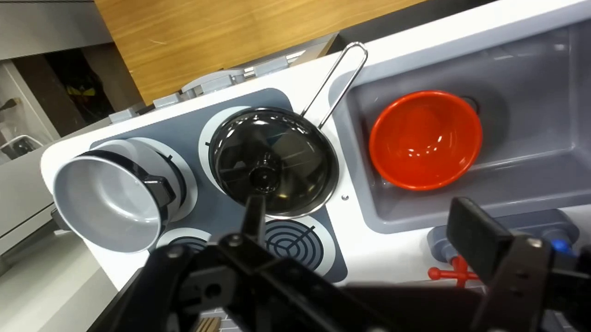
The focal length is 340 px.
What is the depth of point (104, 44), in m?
1.086
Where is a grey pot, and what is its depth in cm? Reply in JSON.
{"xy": [111, 202], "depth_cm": 43.3}
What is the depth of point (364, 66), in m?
0.302
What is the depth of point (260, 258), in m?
0.104
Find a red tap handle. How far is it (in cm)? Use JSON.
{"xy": [457, 272], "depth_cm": 32.2}
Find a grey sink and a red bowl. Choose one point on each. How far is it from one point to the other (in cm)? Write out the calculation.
Grey sink: at (521, 138), depth ≈ 38.8 cm
Red bowl: at (425, 140), depth ≈ 39.3 cm
Offset across the image ≈ 10.9 cm
Depth offset = 39.3 − 38.8 = 0.5 cm
Total distance = √(offset across the image² + depth offset²) = √(10.9² + 0.5²) = 10.9 cm
